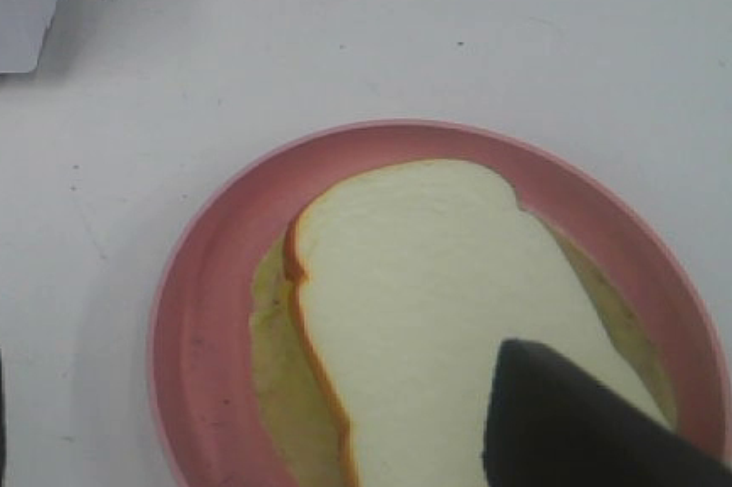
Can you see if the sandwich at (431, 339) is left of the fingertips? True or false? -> False
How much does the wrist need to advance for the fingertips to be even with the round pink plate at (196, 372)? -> Around 183 mm
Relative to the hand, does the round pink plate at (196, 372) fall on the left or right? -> Left
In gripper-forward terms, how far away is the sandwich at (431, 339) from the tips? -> Around 153 mm
